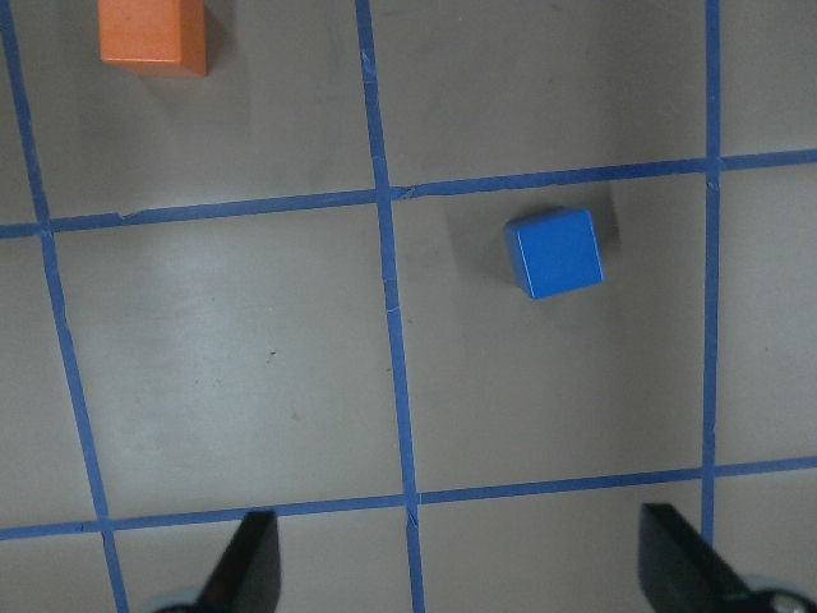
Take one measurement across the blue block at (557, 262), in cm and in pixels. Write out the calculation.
True size ≈ 5.3 cm
Endpoints: (545, 213), (565, 291)
Apparent size = sqrt((565 - 545)^2 + (291 - 213)^2) = 81 px
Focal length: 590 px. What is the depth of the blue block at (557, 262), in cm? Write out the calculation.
Distance = focal length * true size / apparent size = 590 * 5.3 / 81 = 38.6 cm
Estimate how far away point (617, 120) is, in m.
0.42
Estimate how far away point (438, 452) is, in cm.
46.6
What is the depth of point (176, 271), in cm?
43.5
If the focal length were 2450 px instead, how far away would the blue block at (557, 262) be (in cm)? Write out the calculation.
Distance = focal length * true size / apparent size = 2450 * 5.3 / 81 = 160.3 cm
